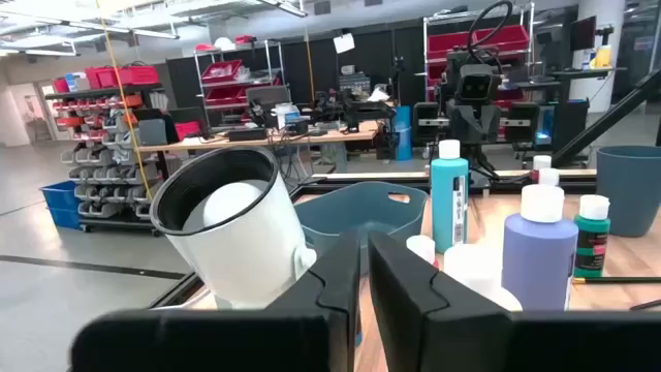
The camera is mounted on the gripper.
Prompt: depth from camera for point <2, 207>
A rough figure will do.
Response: 3.81 m

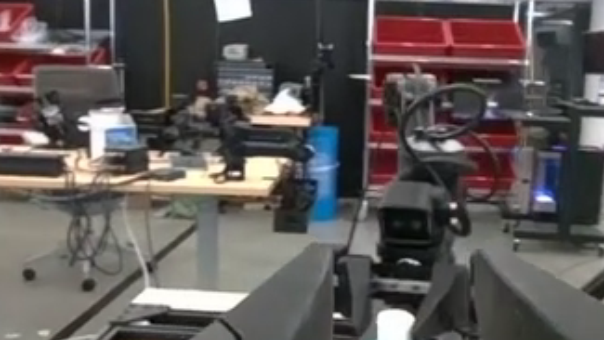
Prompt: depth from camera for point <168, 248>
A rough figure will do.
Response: 3.81 m

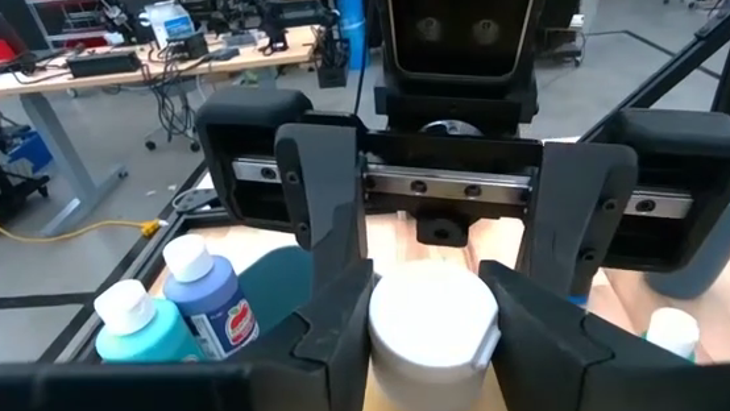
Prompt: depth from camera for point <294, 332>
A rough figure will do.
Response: 0.07 m

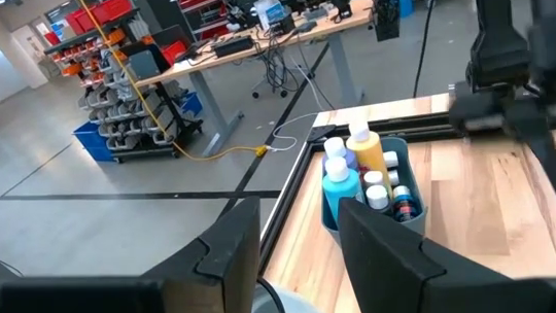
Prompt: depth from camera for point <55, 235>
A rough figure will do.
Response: 2.67 m

